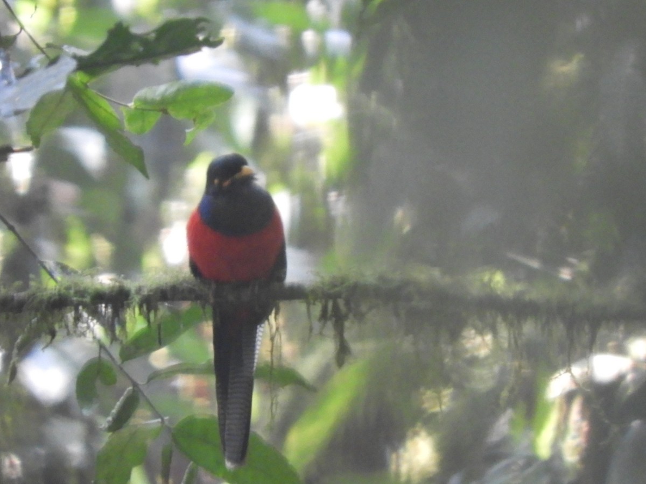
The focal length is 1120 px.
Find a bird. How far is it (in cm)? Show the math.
Pixel: (236, 256)
Edges: (233, 152), (236, 468)
Span in pixels = sqrt((236 - 233)**2 + (468 - 152)**2) = 316 px
True span ~ 27.0 cm
Distance = focal length * true span / span in pixels = 1120 * 27.0 / 316 = 95.7 cm
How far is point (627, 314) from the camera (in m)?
0.732
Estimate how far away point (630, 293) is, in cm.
73.0
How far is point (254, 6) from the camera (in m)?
1.024
